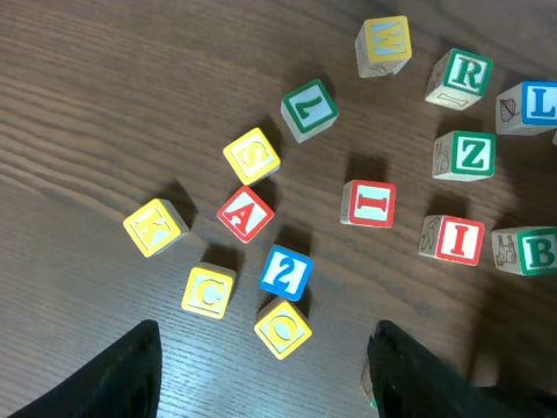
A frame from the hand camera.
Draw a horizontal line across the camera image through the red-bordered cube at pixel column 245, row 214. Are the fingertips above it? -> No.
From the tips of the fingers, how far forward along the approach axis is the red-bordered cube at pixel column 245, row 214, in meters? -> 0.16 m.
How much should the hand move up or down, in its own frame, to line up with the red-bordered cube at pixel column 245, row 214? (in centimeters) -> Down 4 cm.
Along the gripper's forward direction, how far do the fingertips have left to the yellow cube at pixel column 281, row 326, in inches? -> 5 in.
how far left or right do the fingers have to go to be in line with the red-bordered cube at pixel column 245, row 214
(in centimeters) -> Left 1 cm.
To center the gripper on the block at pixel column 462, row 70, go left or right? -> Right.
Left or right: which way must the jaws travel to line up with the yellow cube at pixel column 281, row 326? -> Right.
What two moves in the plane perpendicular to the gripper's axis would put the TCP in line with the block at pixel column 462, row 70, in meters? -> Right 0.14 m, then up 0.04 m.
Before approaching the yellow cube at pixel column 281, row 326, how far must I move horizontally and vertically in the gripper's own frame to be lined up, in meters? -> Right 0.01 m, then down 0.11 m.
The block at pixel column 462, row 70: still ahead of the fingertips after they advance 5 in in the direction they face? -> Yes.
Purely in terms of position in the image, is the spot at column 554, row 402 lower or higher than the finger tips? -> Lower.
